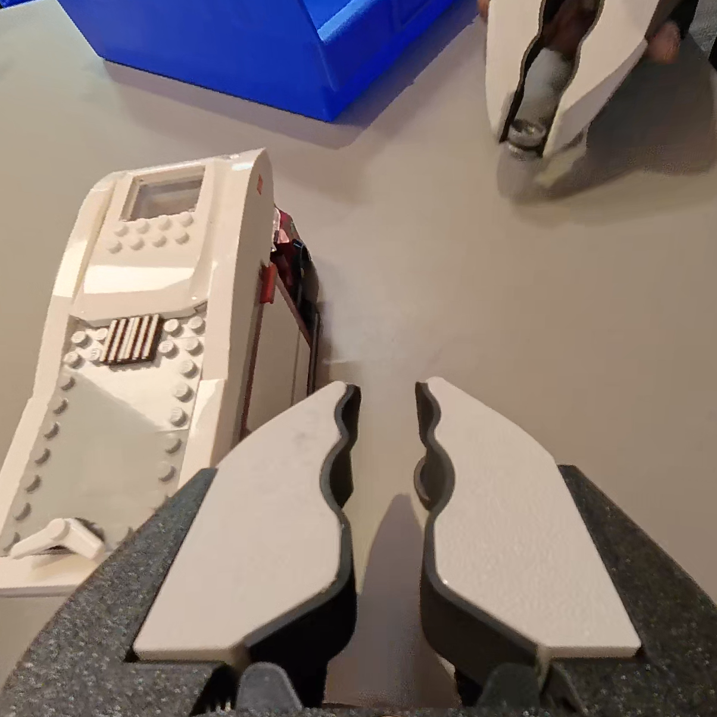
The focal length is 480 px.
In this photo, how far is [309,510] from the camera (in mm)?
82

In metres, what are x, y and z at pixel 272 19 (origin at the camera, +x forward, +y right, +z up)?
(0.293, -0.045, 0.180)

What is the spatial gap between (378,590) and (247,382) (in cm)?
8.8

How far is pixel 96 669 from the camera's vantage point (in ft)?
0.19

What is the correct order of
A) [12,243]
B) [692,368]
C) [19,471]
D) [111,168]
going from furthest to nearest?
[111,168] > [12,243] > [692,368] > [19,471]

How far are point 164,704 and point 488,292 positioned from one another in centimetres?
21.0

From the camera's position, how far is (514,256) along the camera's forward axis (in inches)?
9.47

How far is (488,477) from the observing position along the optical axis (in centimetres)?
8.8

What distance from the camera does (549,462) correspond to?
0.09 m

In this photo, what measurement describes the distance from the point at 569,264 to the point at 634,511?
12.1cm

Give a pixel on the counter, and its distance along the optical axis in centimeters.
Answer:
[562, 314], 21.5 centimeters

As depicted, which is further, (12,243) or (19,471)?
(12,243)

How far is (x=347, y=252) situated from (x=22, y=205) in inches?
9.77

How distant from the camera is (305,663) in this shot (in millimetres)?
68

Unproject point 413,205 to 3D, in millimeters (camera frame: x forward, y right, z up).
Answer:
(278, 32, 82)

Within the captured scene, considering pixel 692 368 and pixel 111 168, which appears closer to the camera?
pixel 692 368

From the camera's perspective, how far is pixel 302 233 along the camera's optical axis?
28.5 cm

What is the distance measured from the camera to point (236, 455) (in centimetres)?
9.7
